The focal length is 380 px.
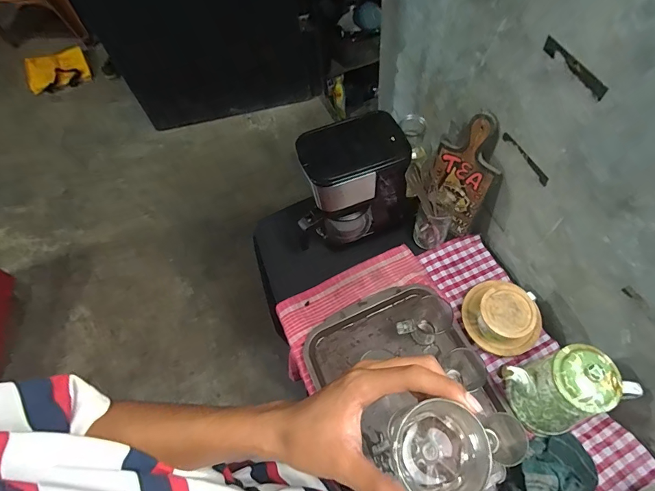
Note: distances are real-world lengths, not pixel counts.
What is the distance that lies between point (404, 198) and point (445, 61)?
0.310m

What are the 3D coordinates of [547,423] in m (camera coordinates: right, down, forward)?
(0.375, 0.302, 0.611)

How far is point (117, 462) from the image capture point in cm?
30.4

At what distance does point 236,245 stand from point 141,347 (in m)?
0.522

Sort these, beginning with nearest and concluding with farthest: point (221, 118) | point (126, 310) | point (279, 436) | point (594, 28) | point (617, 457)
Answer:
point (279, 436) → point (594, 28) → point (617, 457) → point (126, 310) → point (221, 118)

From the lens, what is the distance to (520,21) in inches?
22.15

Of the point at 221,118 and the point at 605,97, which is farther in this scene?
the point at 221,118

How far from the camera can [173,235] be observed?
1.871 metres

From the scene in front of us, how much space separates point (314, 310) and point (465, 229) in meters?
0.394

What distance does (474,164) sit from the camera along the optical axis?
0.757 m

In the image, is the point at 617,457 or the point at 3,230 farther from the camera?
the point at 3,230

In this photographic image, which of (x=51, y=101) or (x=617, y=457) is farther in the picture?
(x=51, y=101)

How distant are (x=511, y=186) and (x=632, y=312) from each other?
0.999 ft

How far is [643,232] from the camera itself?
0.481 meters

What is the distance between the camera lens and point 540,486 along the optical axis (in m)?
0.563

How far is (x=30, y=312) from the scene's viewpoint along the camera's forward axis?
167.5 centimetres

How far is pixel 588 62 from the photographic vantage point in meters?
0.468

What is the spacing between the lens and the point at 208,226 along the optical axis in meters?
1.996

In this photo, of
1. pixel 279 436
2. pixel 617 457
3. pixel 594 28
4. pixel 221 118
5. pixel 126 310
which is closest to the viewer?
pixel 279 436

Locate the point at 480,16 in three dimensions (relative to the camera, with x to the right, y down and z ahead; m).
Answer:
(0.269, -0.401, 0.642)

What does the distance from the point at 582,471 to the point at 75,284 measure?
6.019 feet

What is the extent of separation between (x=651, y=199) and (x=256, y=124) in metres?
1.999

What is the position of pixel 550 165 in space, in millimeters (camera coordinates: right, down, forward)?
(375, -135, 603)
